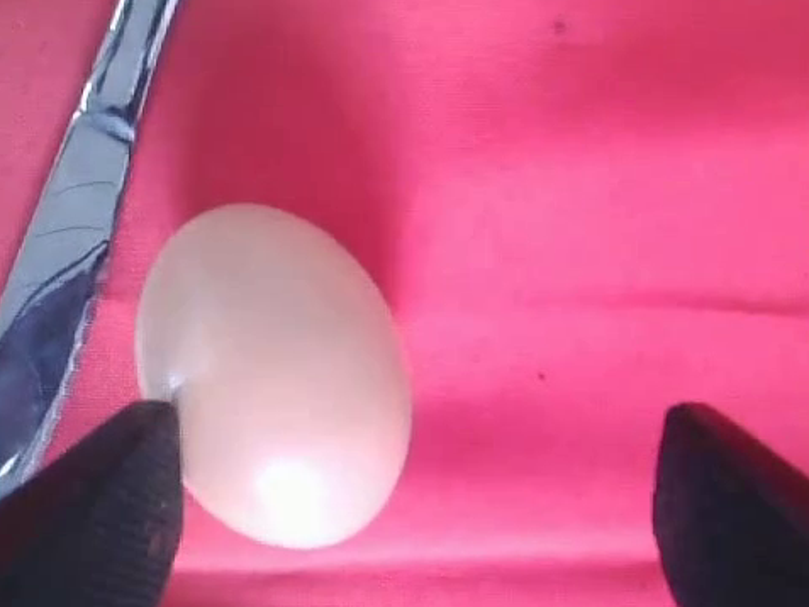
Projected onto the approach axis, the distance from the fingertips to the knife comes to 43 mm.
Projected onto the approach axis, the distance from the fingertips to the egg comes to 11 mm.
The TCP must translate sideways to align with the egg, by 23 mm to the left.
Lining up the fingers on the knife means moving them 62 mm to the left and 23 mm up.
